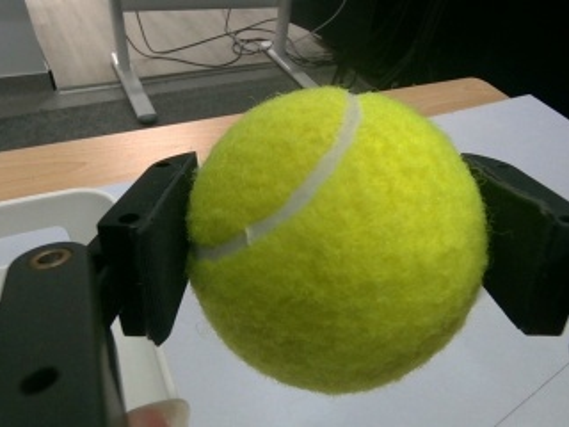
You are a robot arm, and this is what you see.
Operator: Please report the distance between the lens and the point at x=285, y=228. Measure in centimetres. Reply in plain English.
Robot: The estimated depth of the point at x=285, y=228 from the camera is 7.3cm.
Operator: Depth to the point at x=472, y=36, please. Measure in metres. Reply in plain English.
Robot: In camera coordinates, the point at x=472, y=36 has a depth of 1.393m.
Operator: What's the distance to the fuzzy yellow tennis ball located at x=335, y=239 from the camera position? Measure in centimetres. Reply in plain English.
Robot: From the lens, the fuzzy yellow tennis ball located at x=335, y=239 is about 7.0cm away.
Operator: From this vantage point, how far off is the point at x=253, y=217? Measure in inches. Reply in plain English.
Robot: Seen from the camera, the point at x=253, y=217 lies at a depth of 3.0in.
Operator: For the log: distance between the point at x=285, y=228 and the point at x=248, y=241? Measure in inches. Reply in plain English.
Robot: The distance of the point at x=285, y=228 from the point at x=248, y=241 is about 0.3in.
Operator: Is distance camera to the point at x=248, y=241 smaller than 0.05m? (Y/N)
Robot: N
